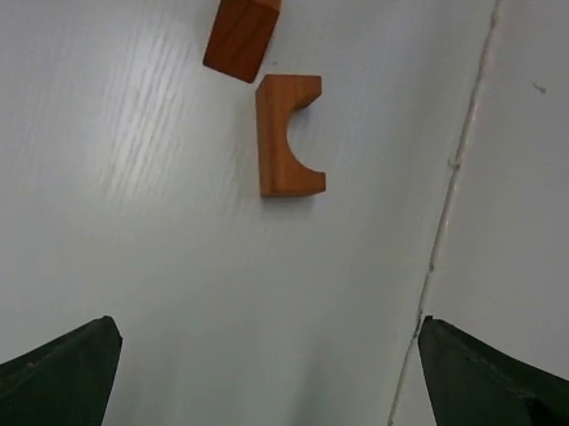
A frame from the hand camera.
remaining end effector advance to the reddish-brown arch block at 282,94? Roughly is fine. 15cm.
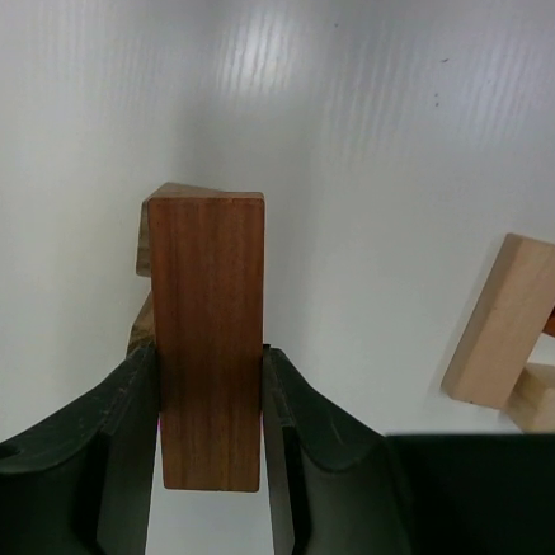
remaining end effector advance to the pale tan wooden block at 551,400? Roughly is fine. 3cm.
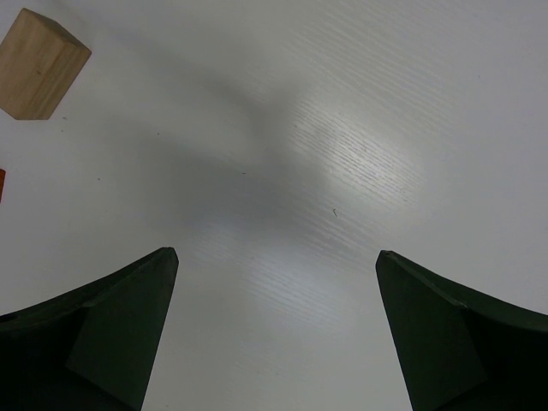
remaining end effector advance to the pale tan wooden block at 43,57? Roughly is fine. 12cm.
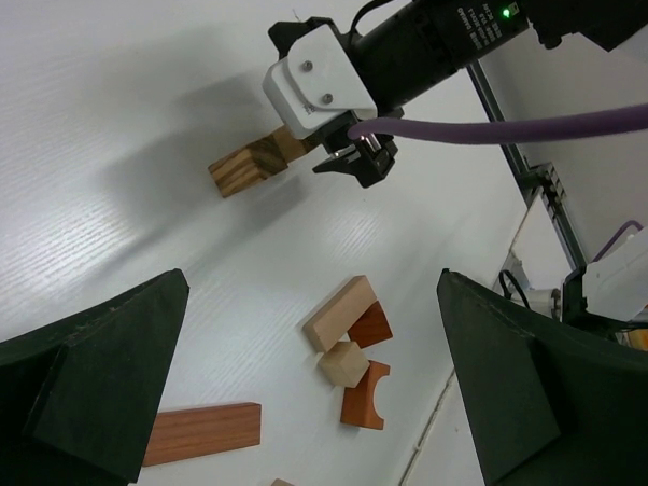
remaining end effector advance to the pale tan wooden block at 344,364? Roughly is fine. 7cm.
